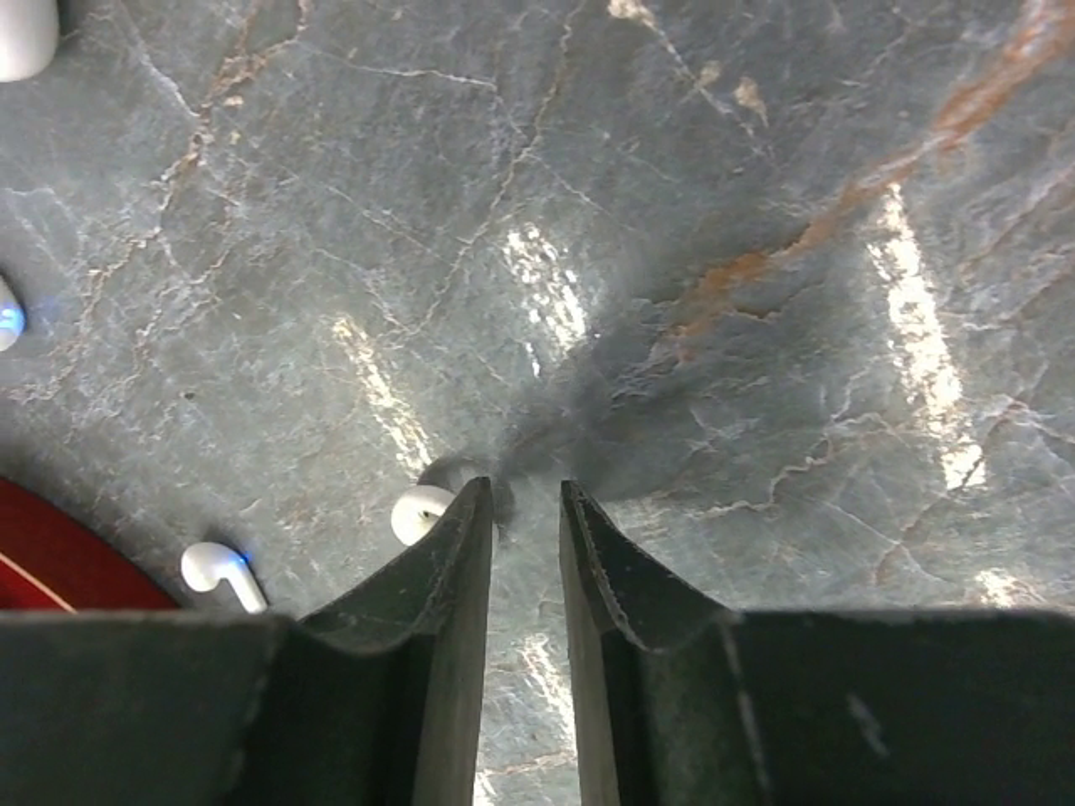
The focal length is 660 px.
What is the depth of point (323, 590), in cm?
20.2
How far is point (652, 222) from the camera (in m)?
0.121
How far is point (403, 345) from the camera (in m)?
0.152
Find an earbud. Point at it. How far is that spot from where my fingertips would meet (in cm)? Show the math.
Where the fingertips would meet: at (525, 495), depth: about 14.9 cm
Earbud: at (207, 563), depth: about 20.2 cm
Ahead = object depth - fingertip depth = 20.2 - 14.9 = 5.3 cm
Right of the fingertips: about -9.9 cm
Down from the fingertips: about 2.9 cm
Straight-line distance = sqrt(ahead^2 + right^2 + down^2) = sqrt(5.3^2 + (-9.9)^2 + 2.9^2) = 11.6 cm
